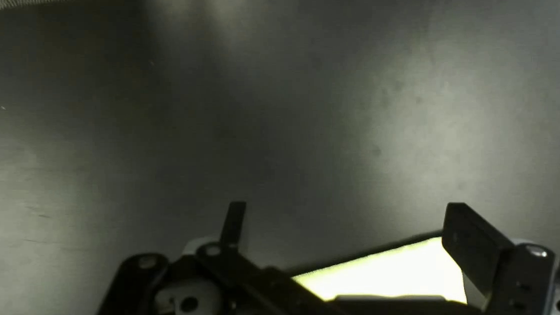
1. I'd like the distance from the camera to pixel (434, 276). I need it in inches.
About 16.3 inches.
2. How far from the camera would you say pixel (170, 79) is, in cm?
About 36.4 centimetres.
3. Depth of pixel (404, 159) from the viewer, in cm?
About 40.1 centimetres.
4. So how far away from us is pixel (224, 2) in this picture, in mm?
About 358 millimetres.
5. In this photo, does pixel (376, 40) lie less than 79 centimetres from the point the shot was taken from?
Yes.
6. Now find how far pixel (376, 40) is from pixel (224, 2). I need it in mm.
About 158 millimetres.
